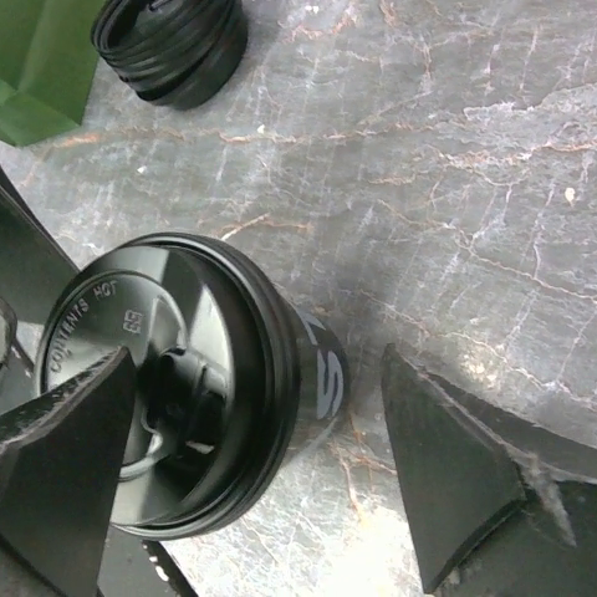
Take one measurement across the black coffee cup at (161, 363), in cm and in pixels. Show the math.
Actual size ≈ 8.6 cm
Edge pixels: (79, 275), (271, 481)
Size in the image = √((271 − 79)² + (481 − 275)²) = 282 px
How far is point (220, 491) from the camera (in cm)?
14.0
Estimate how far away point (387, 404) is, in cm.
14.2
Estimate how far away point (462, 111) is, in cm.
22.8
